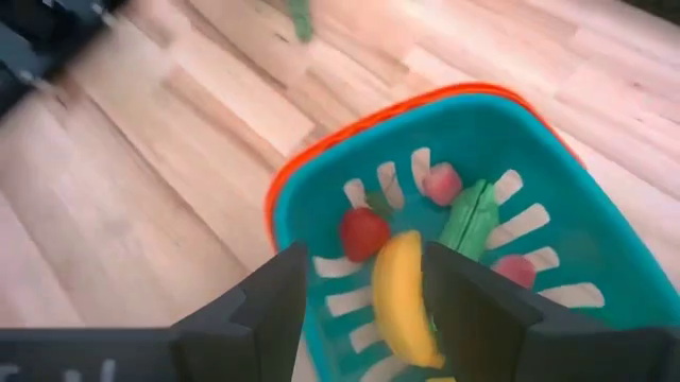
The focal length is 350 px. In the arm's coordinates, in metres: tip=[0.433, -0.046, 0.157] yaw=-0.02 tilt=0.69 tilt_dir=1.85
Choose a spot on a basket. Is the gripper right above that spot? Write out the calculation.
Basket: at (469, 125)
Spot straight below the gripper: (399, 276)
Gap right in the image ≈ 0.050 m
Gap up in the image ≈ 0.088 m
Image right, in the arm's axes = (cos(yaw), sin(yaw)) = (cos(-0.02), sin(-0.02)) = (1.000, -0.020)
Image up, in the arm's axes = (-sin(yaw), cos(yaw)) = (0.020, 1.000)
Move = gap right * image right + gap up * image up = 0.050 * (1.000, -0.020) + 0.088 * (0.020, 1.000) = (0.052, 0.087) m
Goal = tip + move = (0.433, -0.046) + (0.052, 0.087) = (0.485, 0.041) m
Length of the move = sqrt(0.052^2 + 0.087^2) = 0.101 m
Lined up (within 0.02 m)? 0.101 >= 0.02, so no
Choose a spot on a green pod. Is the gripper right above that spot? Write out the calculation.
Green pod: at (473, 218)
Spot straight below the gripper: (399, 276)
Gap right in the image ≈ 0.053 m
Gap up in the image ≈ 0.040 m
Image right, in the arm's axes = (cos(yaw), sin(yaw)) = (cos(-0.02), sin(-0.02)) = (1.000, -0.020)
Image up, in the arm's axes = (-sin(yaw), cos(yaw)) = (0.020, 1.000)
Move = gap right * image right + gap up * image up = 0.053 * (1.000, -0.020) + 0.040 * (0.020, 1.000) = (0.054, 0.039) m
Goal = tip + move = (0.433, -0.046) + (0.054, 0.039) = (0.487, -0.007) m
Length of the move = sqrt(0.054^2 + 0.039^2) = 0.067 m
Lined up (within 0.02 m)? 0.067 >= 0.02, so no
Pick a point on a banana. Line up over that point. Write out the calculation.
Banana: at (402, 319)
Spot straight below the gripper: (399, 276)
Gap right in the image ≈ 0.002 m
Gap up in the image ≈ -0.028 m
Image right, in the arm's axes = (cos(yaw), sin(yaw)) = (cos(-0.02), sin(-0.02)) = (1.000, -0.020)
Image up, in the arm's axes = (-sin(yaw), cos(yaw)) = (0.020, 1.000)
Move = gap right * image right + gap up * image up = 0.002 * (1.000, -0.020) + (-0.028) * (0.020, 1.000) = (0.001, -0.028) m
Goal = tip + move = (0.433, -0.046) + (0.001, -0.028) = (0.434, -0.074) m
Length of the move = sqrt(0.001^2 + (-0.028)^2) = 0.028 m
Lined up before the move (within 0.02 m)? 0.028 >= 0.02, so no
